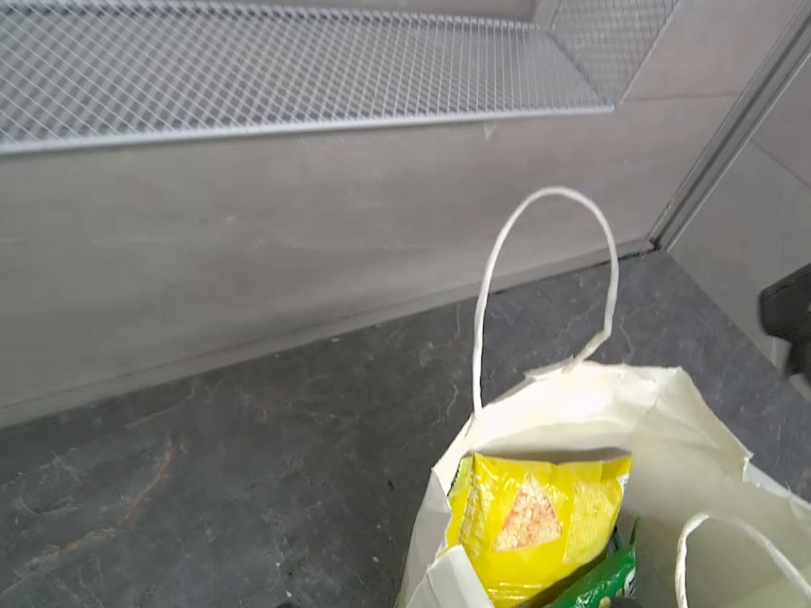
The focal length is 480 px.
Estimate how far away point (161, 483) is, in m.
0.407
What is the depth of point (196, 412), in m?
0.448
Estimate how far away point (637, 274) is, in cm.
75.1
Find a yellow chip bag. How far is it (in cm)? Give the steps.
Position in the image: (536, 512)
Edges: (537, 594), (539, 461)
Span in the image = √((539 − 537)² + (594 − 461)²) = 133 px
True span ≈ 7.5 cm
Distance from the camera = focal length × true span / span in the image = 480 × 7.5 / 133 = 27.1 cm
